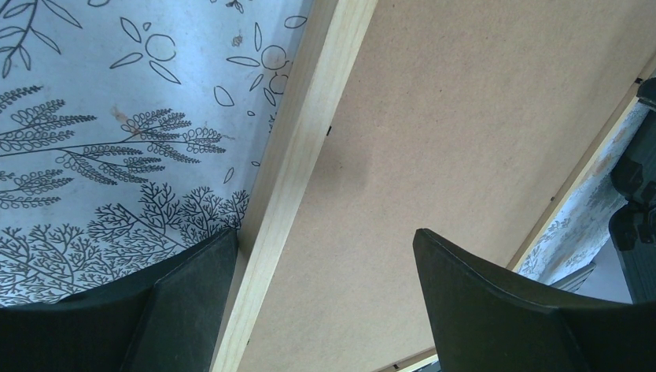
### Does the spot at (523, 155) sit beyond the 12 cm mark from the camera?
yes

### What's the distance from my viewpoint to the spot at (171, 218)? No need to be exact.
approximately 13 cm

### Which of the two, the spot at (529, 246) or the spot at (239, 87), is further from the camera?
the spot at (529, 246)

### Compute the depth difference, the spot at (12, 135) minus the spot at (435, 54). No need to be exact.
approximately -6 cm

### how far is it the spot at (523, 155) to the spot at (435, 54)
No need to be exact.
approximately 15 cm

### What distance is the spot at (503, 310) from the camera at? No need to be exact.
approximately 7 cm

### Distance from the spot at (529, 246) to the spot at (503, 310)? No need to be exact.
approximately 33 cm

